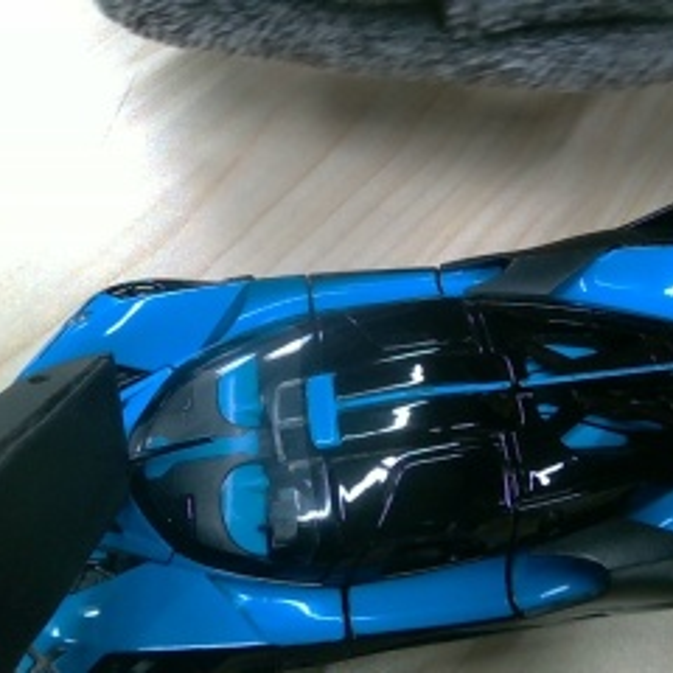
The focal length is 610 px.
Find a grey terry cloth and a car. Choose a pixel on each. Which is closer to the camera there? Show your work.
Grey terry cloth: at (570, 46), depth ≈ 13.4 cm
Car: at (422, 436), depth ≈ 8.7 cm
Compare the depths: 8.7 < 13.4
Closer: car
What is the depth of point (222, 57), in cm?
17.7
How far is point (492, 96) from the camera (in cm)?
17.2
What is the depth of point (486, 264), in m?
0.113
